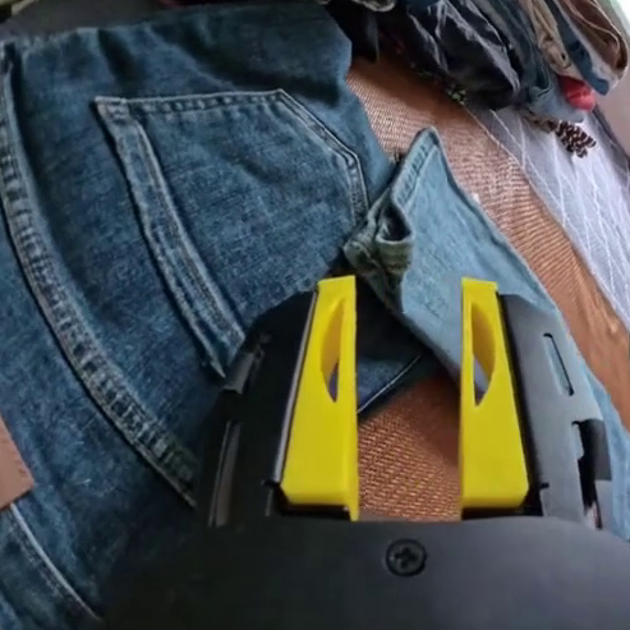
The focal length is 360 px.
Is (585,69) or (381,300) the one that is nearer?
(381,300)

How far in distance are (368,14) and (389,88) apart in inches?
5.17

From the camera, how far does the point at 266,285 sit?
245mm

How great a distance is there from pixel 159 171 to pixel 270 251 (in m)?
0.095

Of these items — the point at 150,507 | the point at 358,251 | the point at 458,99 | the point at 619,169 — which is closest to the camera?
the point at 150,507

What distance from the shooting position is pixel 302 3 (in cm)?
27.7

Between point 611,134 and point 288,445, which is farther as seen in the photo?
point 611,134

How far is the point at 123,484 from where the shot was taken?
16.3cm

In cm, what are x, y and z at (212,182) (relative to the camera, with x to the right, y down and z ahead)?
(-7.7, -9.2, 24.8)

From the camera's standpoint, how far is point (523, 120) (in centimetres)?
76.9

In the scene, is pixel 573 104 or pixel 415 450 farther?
pixel 573 104

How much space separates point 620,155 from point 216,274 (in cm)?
323.4

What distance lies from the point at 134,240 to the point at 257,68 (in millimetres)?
188

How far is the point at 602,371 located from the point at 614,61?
2.720ft

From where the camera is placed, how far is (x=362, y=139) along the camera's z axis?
0.334 m

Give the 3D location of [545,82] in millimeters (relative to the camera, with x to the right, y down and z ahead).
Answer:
(530, -570, 625)

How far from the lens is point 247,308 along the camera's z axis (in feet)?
0.765

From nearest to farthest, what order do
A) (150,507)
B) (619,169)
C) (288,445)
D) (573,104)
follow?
(288,445), (150,507), (573,104), (619,169)

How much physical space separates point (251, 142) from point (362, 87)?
0.233 meters

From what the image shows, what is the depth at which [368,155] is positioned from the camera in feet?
1.091

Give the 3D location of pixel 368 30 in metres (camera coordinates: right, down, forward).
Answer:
(0.043, -0.325, 0.329)

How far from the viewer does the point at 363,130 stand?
1.114ft

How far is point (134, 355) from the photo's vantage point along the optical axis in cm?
19.1
